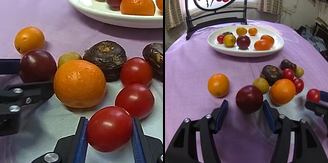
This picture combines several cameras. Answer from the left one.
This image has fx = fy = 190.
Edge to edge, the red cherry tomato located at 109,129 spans 27 mm.
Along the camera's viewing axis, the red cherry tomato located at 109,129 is 104 mm out.
